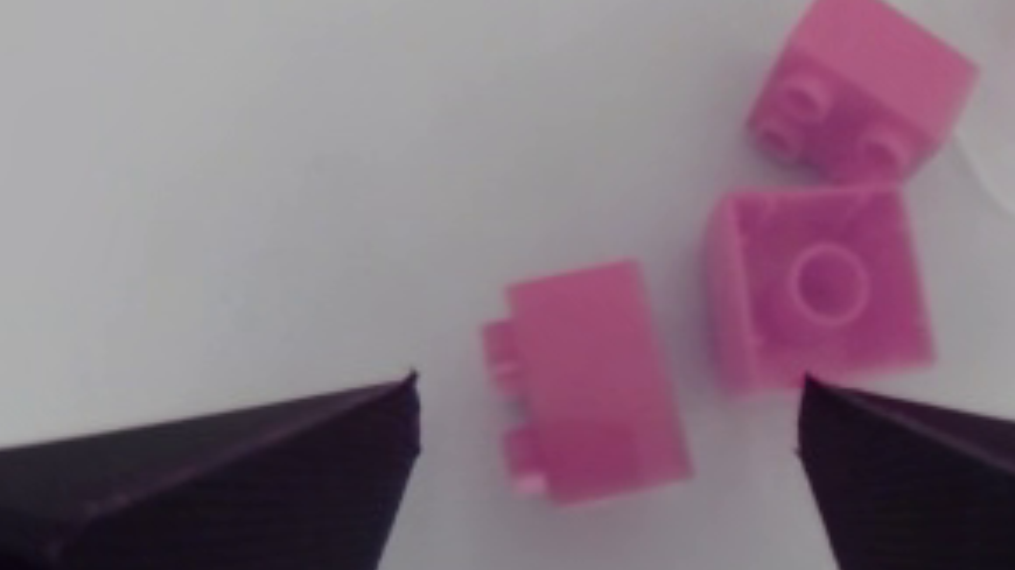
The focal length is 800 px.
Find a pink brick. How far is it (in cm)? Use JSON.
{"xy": [600, 445], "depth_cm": 10.1}
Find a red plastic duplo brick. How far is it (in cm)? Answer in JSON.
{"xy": [810, 250], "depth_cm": 12.4}
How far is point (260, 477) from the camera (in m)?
0.067
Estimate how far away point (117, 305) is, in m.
0.130
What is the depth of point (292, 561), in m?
0.072
